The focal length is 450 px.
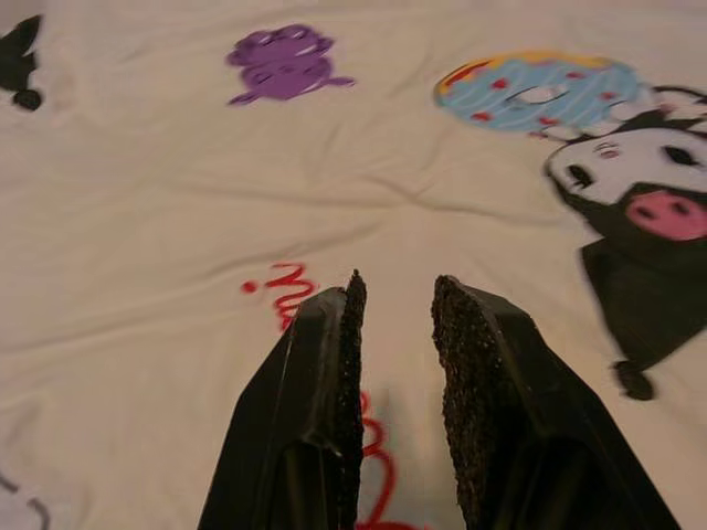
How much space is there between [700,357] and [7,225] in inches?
13.78

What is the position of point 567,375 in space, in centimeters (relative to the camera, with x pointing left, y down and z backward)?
(-3.3, 1.8, -6.8)

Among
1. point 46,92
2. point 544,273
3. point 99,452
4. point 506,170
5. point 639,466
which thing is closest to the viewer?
point 639,466

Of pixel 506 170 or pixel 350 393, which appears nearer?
pixel 350 393

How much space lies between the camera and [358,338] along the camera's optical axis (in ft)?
0.307

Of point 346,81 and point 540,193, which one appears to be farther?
point 346,81

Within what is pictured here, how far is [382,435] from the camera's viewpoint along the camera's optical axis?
0.166m

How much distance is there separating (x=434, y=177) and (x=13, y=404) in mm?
234

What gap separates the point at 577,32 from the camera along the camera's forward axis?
361mm

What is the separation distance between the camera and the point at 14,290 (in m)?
0.218

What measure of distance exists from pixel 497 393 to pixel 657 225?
207 mm

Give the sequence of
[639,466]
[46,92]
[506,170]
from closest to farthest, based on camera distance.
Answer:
[639,466], [506,170], [46,92]

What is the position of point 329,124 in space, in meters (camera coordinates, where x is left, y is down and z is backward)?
(0.017, -0.094, -0.302)

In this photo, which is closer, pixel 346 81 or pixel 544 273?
pixel 544 273

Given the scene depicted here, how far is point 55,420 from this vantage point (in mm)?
178

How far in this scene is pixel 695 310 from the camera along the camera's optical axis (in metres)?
0.196

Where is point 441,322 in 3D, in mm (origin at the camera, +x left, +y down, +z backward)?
(-22, 16, -113)

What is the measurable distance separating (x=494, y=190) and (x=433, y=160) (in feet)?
0.144

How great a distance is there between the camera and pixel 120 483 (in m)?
0.162

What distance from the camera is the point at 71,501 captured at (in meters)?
0.159

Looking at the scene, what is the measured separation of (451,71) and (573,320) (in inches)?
9.03

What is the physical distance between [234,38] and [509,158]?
25.7 centimetres

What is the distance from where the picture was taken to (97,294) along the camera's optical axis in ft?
0.709
